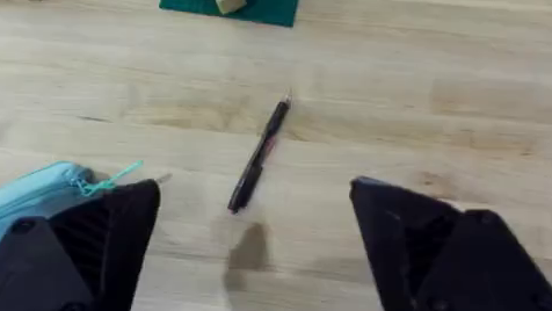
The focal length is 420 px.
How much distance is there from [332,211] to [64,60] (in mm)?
348

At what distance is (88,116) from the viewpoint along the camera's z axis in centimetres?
46.1

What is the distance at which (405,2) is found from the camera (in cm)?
49.7

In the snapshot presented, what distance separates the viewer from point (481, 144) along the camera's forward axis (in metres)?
0.449

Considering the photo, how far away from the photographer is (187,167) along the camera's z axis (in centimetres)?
44.4

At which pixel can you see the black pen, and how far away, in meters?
(259,156), 0.441 meters

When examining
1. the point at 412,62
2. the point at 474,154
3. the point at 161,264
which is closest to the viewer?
the point at 161,264

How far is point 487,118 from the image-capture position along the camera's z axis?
457mm

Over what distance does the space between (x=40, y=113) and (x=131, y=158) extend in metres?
0.122

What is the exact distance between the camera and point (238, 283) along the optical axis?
41.0 centimetres

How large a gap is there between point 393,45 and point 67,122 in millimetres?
372

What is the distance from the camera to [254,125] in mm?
456

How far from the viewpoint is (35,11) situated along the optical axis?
50.0cm

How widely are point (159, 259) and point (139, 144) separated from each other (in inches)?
4.90

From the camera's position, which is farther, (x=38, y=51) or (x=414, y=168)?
(x=38, y=51)

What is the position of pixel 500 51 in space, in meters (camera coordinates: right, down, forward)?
(0.244, -0.114, 0.479)

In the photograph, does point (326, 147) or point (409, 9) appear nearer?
point (326, 147)

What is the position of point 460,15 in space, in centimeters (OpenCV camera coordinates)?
(20.8, -15.8, 49.2)
